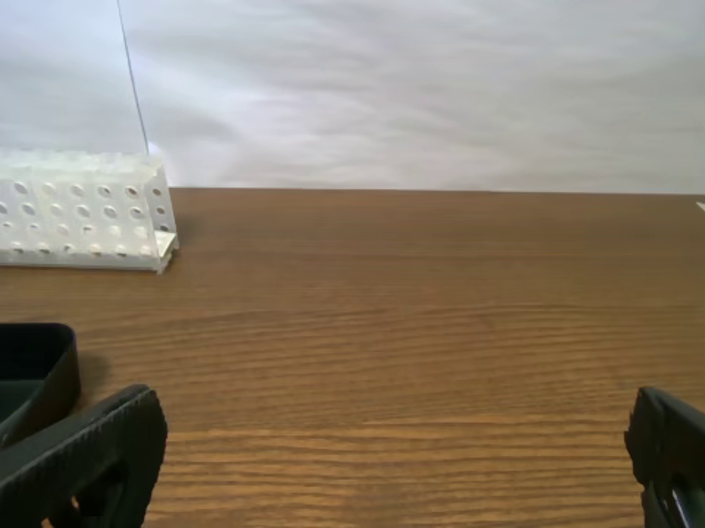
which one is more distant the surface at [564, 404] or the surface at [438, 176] The surface at [438, 176].
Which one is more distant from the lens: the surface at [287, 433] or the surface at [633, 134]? The surface at [633, 134].
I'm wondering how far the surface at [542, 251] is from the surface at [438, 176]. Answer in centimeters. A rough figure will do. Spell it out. Nineteen centimetres.
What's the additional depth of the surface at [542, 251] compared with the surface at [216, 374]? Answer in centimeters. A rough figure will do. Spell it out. Sixteen centimetres.
